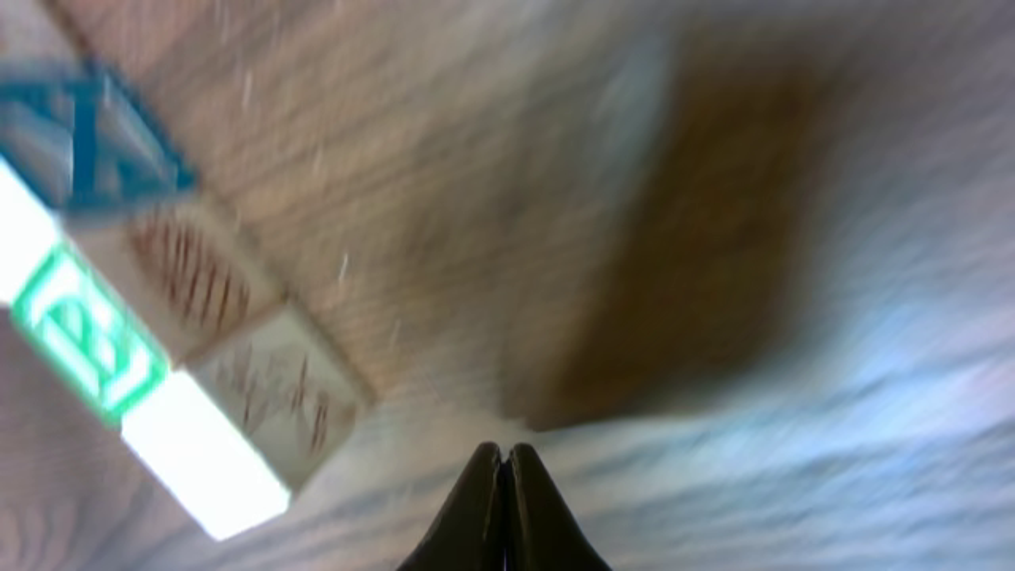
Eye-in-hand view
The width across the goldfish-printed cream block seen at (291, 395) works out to 3.1 centimeters.
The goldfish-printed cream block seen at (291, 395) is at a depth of 10.2 centimeters.
